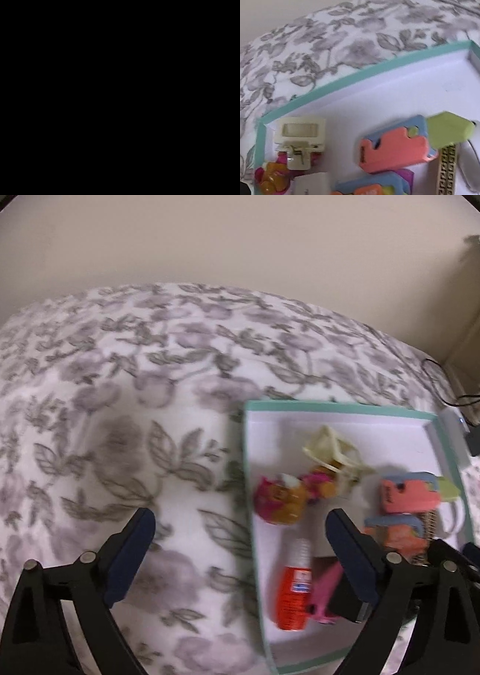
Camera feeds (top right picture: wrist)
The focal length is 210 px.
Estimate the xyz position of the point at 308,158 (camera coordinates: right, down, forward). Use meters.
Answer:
(-0.049, 0.054, 0.184)

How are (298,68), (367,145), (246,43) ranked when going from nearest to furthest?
(367,145), (298,68), (246,43)

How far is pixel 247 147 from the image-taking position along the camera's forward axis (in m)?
0.28

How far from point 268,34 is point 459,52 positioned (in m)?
0.47

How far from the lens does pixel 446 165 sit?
0.493 ft

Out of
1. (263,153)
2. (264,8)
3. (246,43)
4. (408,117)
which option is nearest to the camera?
(408,117)

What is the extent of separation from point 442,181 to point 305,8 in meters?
0.49

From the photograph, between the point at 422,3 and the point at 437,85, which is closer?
the point at 437,85

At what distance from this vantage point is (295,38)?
0.42 metres

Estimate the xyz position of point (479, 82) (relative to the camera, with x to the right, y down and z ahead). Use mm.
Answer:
(135, -24, 212)

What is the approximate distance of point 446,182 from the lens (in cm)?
14.2

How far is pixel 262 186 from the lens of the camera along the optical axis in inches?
7.19

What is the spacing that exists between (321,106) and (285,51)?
8.03 inches

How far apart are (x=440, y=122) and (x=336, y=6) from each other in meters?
0.40

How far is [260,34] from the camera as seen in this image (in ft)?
1.74

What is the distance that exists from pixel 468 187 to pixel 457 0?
13.41 inches

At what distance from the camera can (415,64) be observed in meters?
0.24

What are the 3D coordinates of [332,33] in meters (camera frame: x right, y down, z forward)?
(-0.054, -0.118, 0.371)

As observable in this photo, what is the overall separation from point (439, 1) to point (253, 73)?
392 millimetres

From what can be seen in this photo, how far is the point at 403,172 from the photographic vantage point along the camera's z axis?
161mm

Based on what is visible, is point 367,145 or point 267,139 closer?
point 367,145

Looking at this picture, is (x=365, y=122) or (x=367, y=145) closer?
(x=367, y=145)

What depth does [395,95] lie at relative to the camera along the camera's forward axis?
0.771ft
